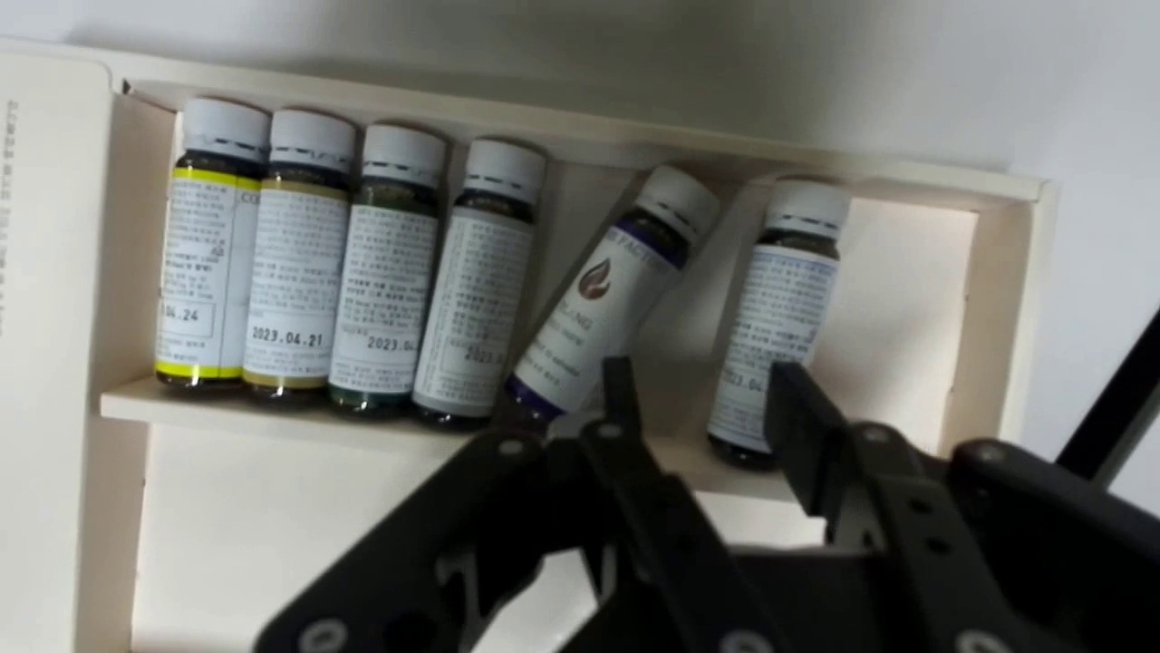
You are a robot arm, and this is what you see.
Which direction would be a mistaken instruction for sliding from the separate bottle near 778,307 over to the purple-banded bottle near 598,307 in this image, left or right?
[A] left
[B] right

[B] right

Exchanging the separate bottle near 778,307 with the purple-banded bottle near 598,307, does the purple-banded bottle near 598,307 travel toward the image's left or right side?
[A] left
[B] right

[B] right

